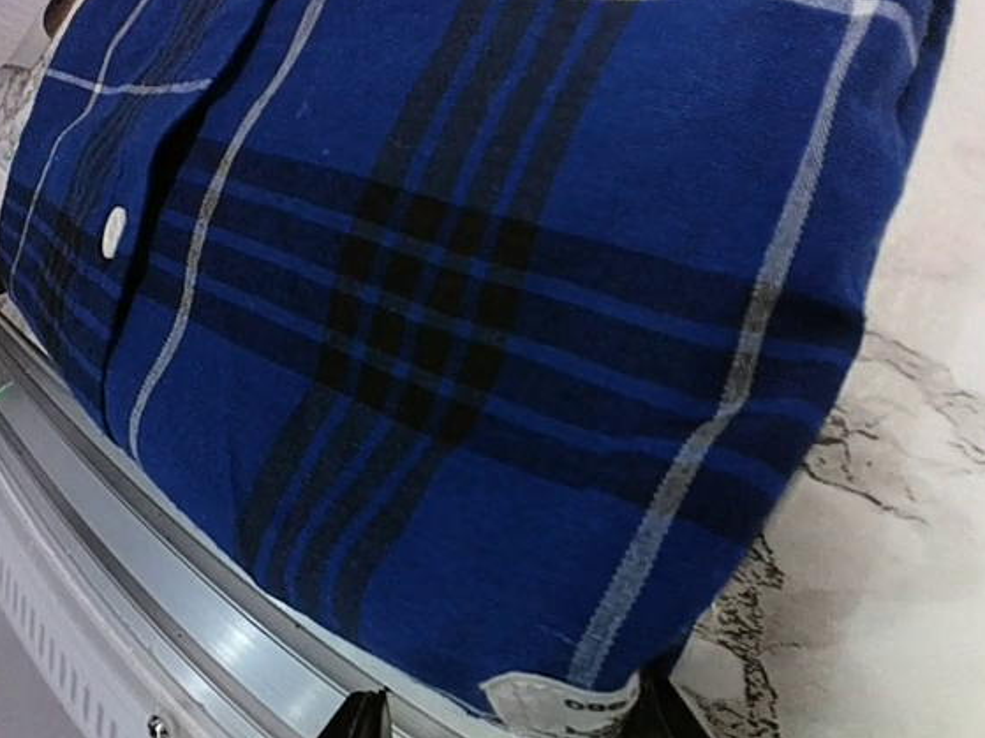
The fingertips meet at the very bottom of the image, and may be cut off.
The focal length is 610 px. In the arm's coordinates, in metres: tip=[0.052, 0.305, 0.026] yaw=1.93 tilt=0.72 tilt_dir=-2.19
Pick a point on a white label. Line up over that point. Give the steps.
White label: pixel (570, 707)
Spot straight below the gripper: (531, 688)
Error right in the image: about 0.019 m
Error up in the image: about 0.010 m, after correcting for the viewing angle (in raw pixels, the point is below the landing spot)
Image right, in the arm's axes = (cos(yaw), sin(yaw)) = (cos(1.93), sin(1.93)) = (-0.352, 0.936)
Image up, in the arm's axes = (-sin(yaw), cos(yaw)) = (-0.936, -0.352)
Move = error right * image right + error up * image up = 0.019 * (-0.352, 0.936) + 0.010 * (-0.936, -0.352) = (-0.016, 0.014) m
Target = tip + move = (0.052, 0.305) + (-0.016, 0.014) = (0.036, 0.319) m
Length of the move = sqrt((-0.016)^2 + 0.014^2) = 0.021 m
Lined up before moving (within 0.02 m)? 0.021 >= 0.02, so no
